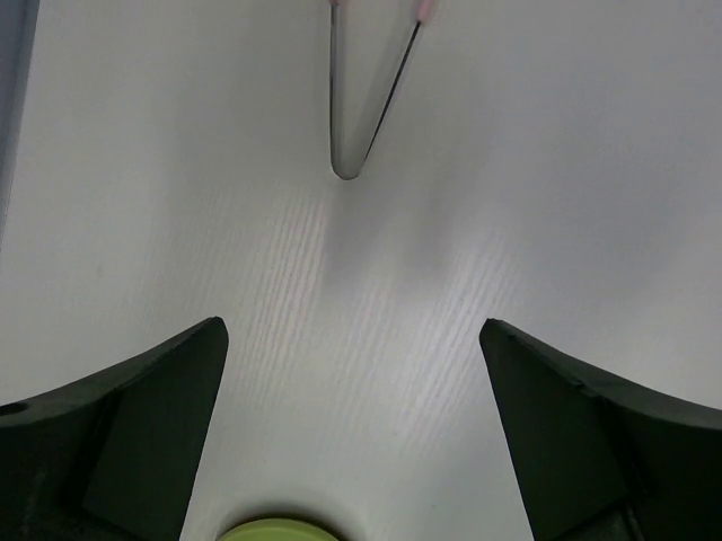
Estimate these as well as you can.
i need the depth for the point at column 257, row 431

27.5 cm

Taking the point at column 662, row 424 as the closer one, how much farther is the point at column 200, row 244?

18.7 cm

Which is the more distant of the point at column 681, row 480 and the point at column 326, row 36?

the point at column 326, row 36

If you stretched a string from the point at column 257, row 431 straight to the point at column 446, row 170, how long would it be?

19.3 cm

Camera distance of the point at column 128, row 293?

26.2 cm

Find out if the point at column 446, row 170 is farther than 60 cm from the camera
Answer yes or no.

no

